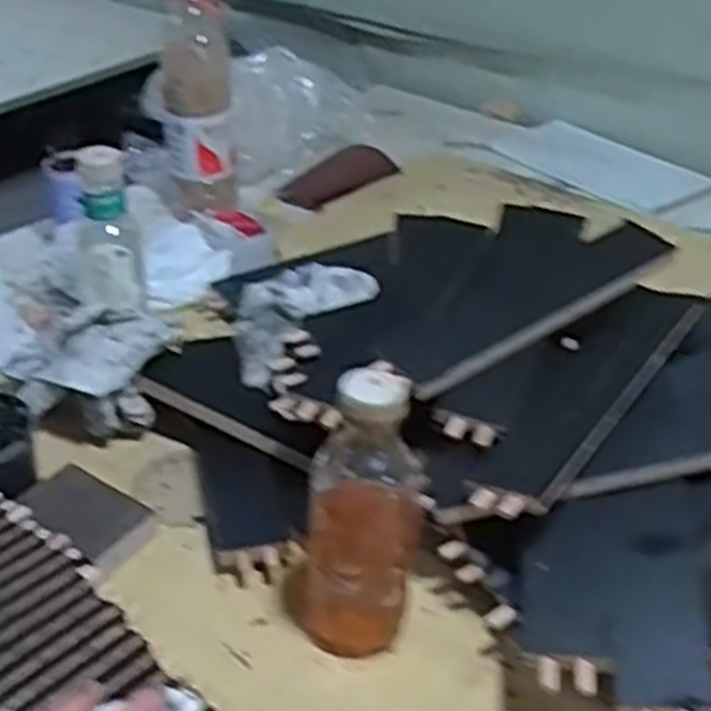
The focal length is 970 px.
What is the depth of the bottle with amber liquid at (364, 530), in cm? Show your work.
Endpoints: (384, 371), (344, 657)
Real span ≈ 19.0 cm
Span in the image = √((384 − 344)² + (657 − 371)²) = 289 px
Depth = focal length × real span / span in the image = 970 × 19.0 / 289 = 63.8 cm
